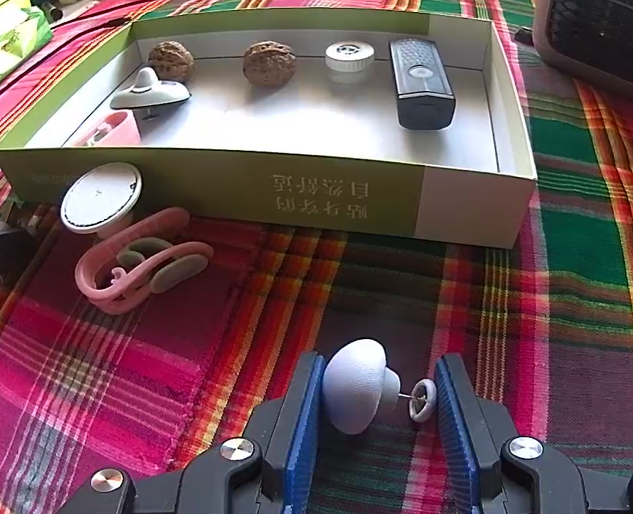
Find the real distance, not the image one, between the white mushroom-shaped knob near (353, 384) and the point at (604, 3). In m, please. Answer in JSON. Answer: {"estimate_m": 0.255}
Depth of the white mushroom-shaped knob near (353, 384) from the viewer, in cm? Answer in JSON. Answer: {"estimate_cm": 10.4}
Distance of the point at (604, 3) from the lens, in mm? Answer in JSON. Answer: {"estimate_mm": 186}
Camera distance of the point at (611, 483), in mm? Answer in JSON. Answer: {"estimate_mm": 61}
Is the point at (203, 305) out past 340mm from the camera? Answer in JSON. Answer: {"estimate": false}
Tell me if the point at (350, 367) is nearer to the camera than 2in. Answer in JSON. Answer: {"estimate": false}
